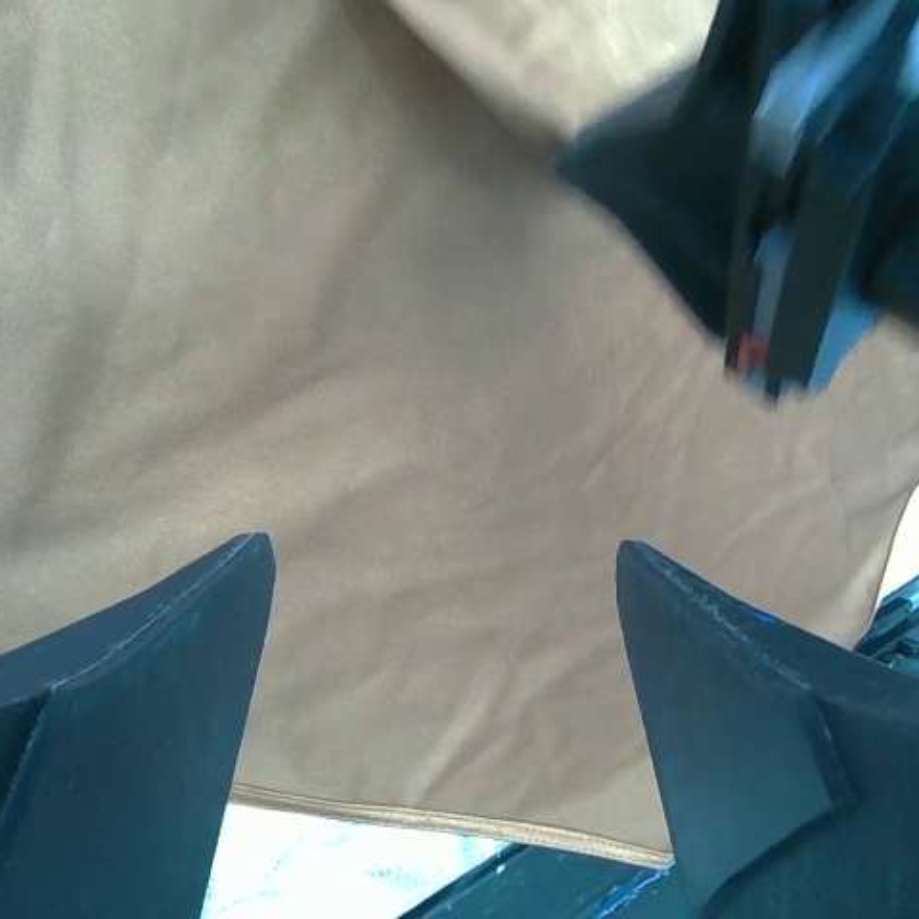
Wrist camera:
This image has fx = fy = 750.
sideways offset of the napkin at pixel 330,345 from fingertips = 3 centimeters left
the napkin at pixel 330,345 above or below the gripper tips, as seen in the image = above
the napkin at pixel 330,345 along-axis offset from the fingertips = 9 centimeters
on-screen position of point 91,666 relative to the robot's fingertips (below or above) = below
